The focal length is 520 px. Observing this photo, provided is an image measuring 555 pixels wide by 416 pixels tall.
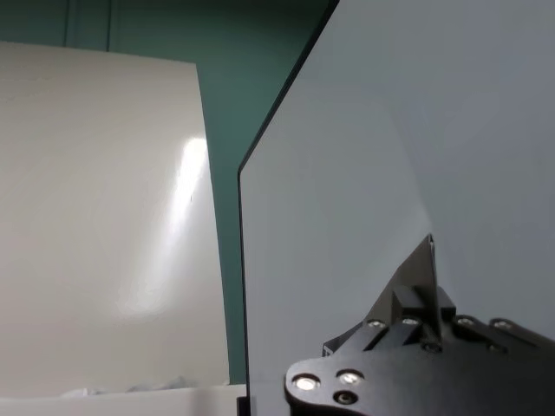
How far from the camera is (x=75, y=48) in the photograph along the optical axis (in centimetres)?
168.1

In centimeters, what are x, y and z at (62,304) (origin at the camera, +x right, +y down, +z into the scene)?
(-49.4, 19.8, 116.9)

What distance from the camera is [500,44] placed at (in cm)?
35.8

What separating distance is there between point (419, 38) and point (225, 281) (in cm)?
114.8

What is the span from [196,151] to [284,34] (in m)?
0.799

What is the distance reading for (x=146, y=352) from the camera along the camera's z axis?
3.829 feet

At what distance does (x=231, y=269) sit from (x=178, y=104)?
564mm

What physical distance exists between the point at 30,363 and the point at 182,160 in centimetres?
68.9

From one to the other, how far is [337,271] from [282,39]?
67.77 inches

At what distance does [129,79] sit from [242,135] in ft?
1.311

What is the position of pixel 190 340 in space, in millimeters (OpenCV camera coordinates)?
(-221, 289, 1218)

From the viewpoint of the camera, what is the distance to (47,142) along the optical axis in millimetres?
1421

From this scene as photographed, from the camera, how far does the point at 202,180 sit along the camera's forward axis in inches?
59.89

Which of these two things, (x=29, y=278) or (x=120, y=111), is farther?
(x=120, y=111)

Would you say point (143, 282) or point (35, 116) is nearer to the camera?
point (143, 282)

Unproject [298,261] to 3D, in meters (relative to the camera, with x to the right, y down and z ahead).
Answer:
(0.016, 0.058, 0.658)

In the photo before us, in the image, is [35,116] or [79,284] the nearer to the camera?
[79,284]

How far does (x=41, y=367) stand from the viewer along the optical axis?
1.078 m

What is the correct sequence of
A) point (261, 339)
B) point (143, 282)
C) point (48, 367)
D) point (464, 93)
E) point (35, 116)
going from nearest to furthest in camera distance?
point (464, 93)
point (261, 339)
point (48, 367)
point (143, 282)
point (35, 116)

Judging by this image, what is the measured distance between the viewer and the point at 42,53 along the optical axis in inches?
63.60

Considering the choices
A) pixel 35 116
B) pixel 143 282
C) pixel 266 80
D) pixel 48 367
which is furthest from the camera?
pixel 266 80

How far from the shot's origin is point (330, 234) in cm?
57.3

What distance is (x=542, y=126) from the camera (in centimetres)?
31.9
